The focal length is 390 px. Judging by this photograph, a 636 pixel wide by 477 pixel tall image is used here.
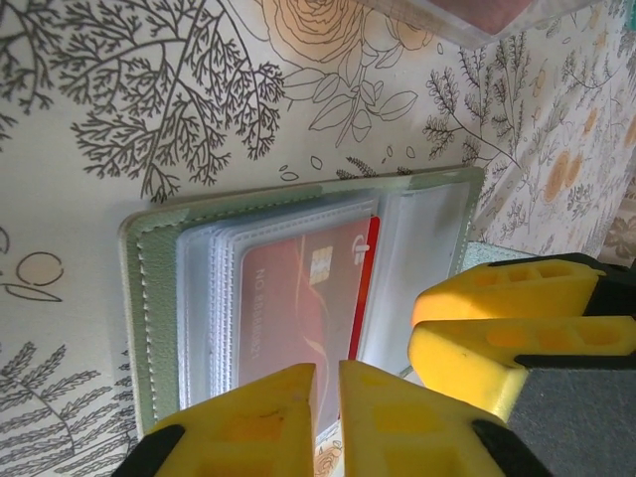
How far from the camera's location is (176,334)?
9.1 cm

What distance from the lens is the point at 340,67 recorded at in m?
0.108

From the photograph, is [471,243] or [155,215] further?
[471,243]

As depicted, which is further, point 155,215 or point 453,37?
point 453,37

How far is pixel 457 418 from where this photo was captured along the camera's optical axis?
2.53 inches

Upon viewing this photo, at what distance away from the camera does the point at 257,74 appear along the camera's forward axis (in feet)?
0.299

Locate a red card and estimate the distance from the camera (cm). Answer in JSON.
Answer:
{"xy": [298, 309], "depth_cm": 11.2}

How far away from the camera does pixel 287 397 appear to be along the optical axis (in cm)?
7.4

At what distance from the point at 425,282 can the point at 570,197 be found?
0.792 feet

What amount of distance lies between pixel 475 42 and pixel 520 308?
103 millimetres

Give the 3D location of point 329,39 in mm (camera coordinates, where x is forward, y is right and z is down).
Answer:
(102, 2, -53)

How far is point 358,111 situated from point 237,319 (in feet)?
0.233

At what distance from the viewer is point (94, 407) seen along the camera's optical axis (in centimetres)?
9.3

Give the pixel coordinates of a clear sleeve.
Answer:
[204, 298]

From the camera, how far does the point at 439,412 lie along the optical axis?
67 mm

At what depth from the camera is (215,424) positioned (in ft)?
0.213

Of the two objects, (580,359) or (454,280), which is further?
(454,280)

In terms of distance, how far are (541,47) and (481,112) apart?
2.27 inches

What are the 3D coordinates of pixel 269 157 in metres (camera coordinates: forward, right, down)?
(0.102, -0.014, -0.022)
